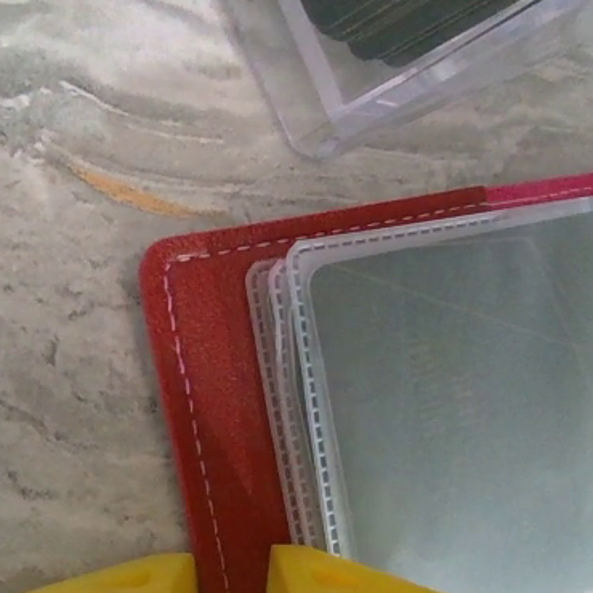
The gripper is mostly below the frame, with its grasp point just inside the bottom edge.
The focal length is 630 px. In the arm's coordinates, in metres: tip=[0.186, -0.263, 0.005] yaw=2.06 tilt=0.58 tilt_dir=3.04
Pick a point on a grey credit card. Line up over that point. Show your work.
Grey credit card: at (488, 433)
Spot straight below the gripper: (228, 578)
Error right in the image ~ 0.043 m
Error up in the image ~ 0.020 m
Image right, in the arm's axes = (cos(yaw), sin(yaw)) = (cos(2.06), sin(2.06)) = (-0.470, 0.883)
Image up, in the arm's axes = (-sin(yaw), cos(yaw)) = (-0.883, -0.470)
Move = error right * image right + error up * image up = 0.043 * (-0.470, 0.883) + 0.020 * (-0.883, -0.470) = (-0.038, 0.029) m
Goal = tip + move = (0.186, -0.263) + (-0.038, 0.029) = (0.148, -0.234) m
Distance to move = sqrt((-0.038)**2 + 0.029**2) = 0.048 m
Lined up before moving (within 0.02 m)? 0.048 >= 0.02, so no
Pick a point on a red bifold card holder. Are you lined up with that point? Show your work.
Red bifold card holder: at (415, 289)
Spot straight below the gripper: (228, 578)
Error right in the image ~ 0.028 m
Error up in the image ~ 0.043 m
Image right, in the arm's axes = (cos(yaw), sin(yaw)) = (cos(2.06), sin(2.06)) = (-0.470, 0.883)
Image up, in the arm's axes = (-sin(yaw), cos(yaw)) = (-0.883, -0.470)
Move = error right * image right + error up * image up = 0.028 * (-0.470, 0.883) + 0.043 * (-0.883, -0.470) = (-0.051, 0.005) m
Goal = tip + move = (0.186, -0.263) + (-0.051, 0.005) = (0.135, -0.258) m
Distance to move = sqrt((-0.051)**2 + 0.005**2) = 0.051 m
Lined up (within 0.02 m)? 0.051 >= 0.02, so no
